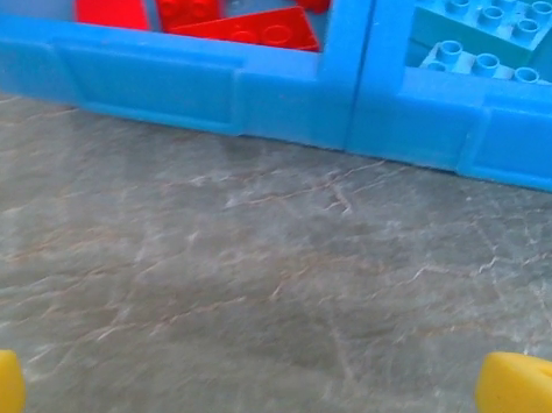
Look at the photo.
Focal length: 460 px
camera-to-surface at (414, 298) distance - 170 millimetres.
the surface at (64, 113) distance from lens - 220 millimetres.
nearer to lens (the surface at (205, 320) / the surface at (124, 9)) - The surface at (205, 320).
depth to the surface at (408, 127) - 159 millimetres.
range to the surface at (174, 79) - 166 millimetres.
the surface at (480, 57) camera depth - 200 millimetres.
